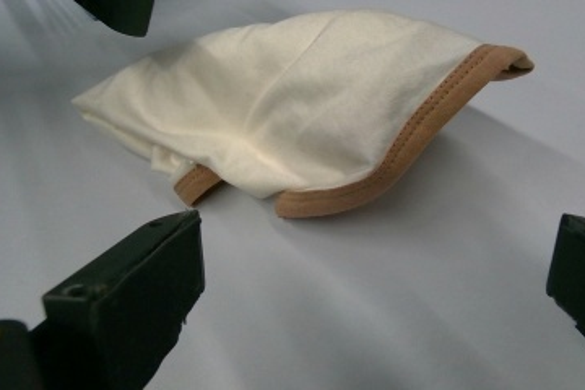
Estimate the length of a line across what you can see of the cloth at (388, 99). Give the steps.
True size ≈ 19.8 cm
Edges: (134, 151), (528, 72)
Size in the image = √((528 - 134)² + (151 - 72)²) = 402 px
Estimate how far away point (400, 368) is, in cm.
12.4
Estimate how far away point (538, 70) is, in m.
0.209
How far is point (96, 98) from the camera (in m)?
0.188
